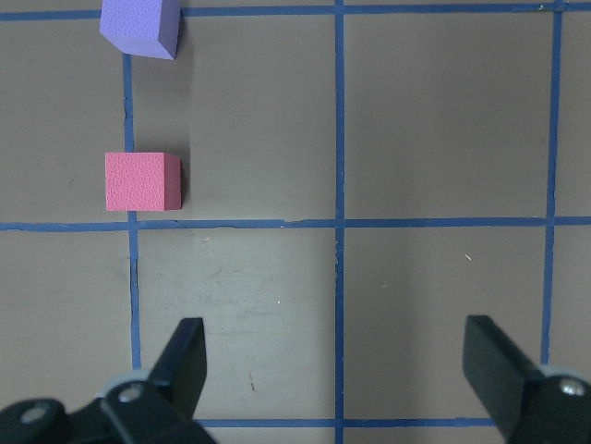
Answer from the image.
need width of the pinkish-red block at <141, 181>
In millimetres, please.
about 78 mm
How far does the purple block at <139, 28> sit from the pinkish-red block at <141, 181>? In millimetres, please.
about 150 mm
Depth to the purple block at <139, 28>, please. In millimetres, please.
about 423 mm
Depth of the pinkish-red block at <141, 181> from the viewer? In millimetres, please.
about 439 mm
